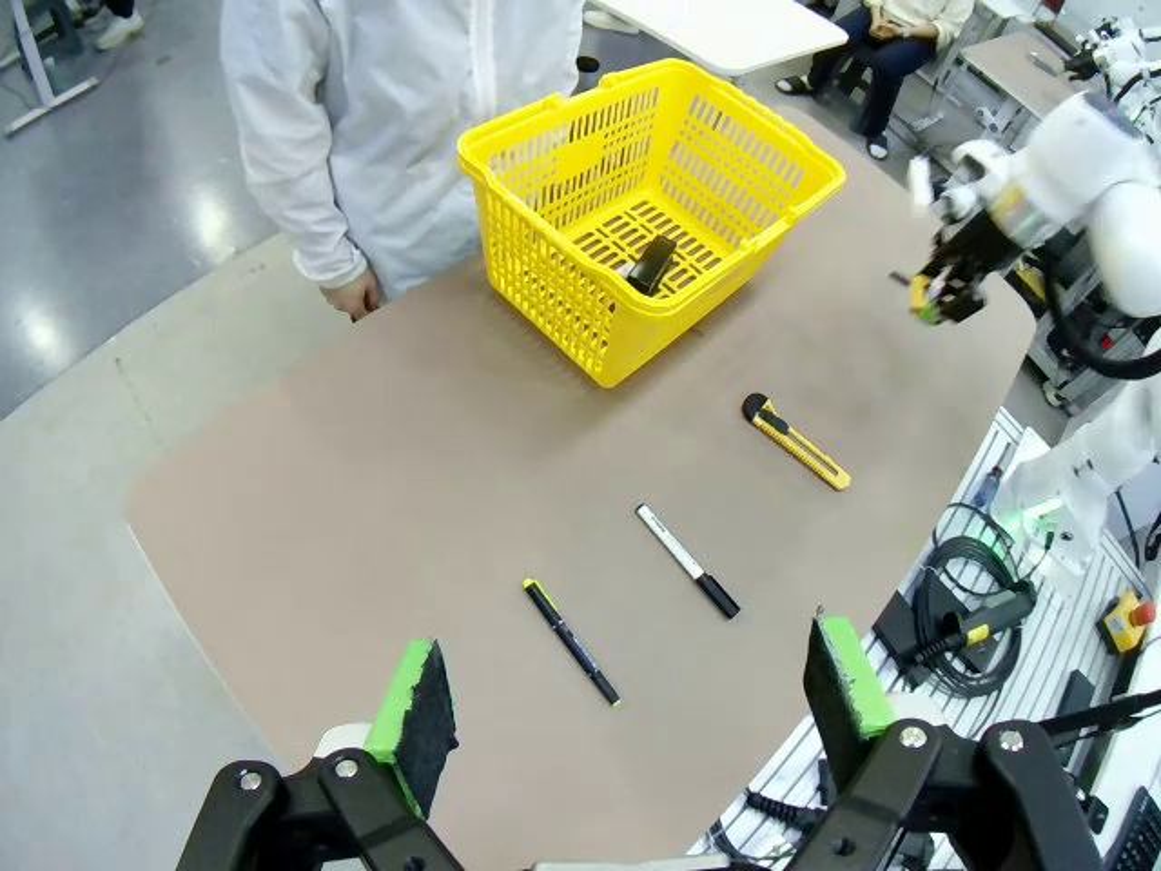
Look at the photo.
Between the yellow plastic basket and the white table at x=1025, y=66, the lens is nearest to the yellow plastic basket.
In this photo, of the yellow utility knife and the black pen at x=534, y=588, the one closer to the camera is the black pen.
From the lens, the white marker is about 594 millimetres away.
